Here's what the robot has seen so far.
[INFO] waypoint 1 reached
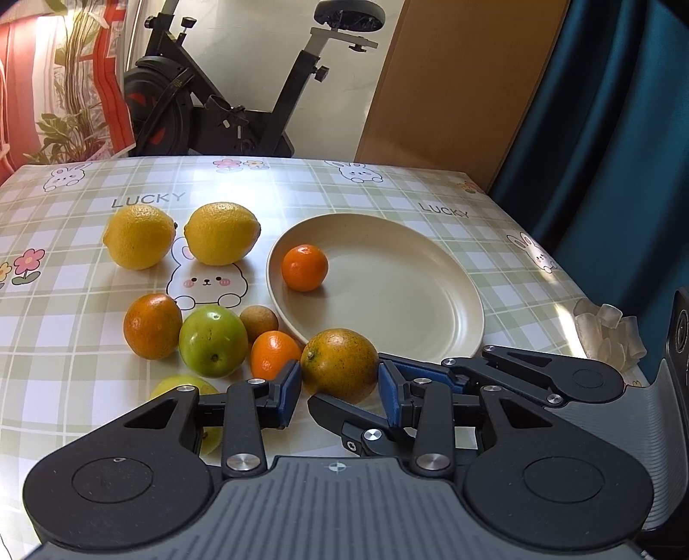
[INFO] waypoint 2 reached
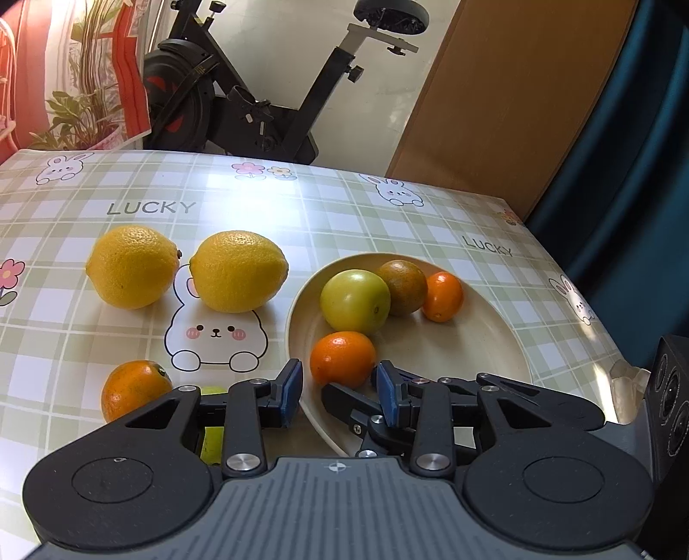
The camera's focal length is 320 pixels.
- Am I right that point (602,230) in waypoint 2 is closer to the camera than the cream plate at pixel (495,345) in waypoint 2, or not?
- No.
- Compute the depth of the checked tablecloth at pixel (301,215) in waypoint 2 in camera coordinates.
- 31.7 cm.
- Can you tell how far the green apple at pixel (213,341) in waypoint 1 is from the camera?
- 17.5 cm.
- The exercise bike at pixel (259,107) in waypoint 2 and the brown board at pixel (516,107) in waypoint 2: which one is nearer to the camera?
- The brown board.
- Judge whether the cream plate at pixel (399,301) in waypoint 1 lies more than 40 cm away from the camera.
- No.
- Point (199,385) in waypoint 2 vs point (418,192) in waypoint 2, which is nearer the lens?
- Point (199,385) in waypoint 2.
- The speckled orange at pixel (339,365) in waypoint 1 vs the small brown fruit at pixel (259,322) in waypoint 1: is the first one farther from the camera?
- No.
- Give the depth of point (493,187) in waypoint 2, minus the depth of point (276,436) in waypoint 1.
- 38.4 cm.
